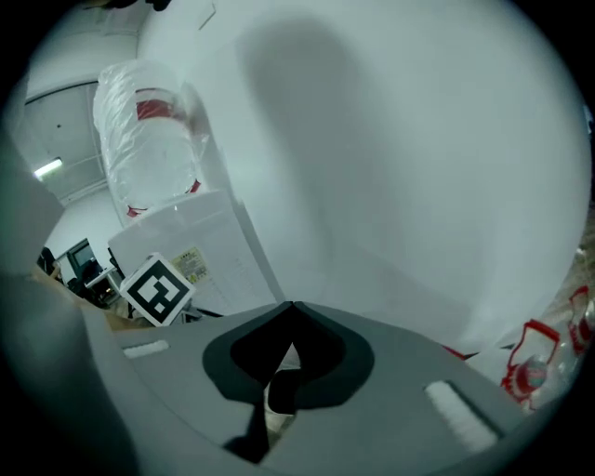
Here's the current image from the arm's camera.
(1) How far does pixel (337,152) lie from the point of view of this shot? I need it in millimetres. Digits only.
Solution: 196
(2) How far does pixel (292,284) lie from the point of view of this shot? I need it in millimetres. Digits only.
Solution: 409
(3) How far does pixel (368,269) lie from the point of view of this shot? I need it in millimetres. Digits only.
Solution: 266
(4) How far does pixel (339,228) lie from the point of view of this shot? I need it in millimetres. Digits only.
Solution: 256
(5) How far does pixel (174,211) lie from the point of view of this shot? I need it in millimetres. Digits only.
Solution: 213
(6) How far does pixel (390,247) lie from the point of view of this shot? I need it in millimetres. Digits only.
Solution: 226
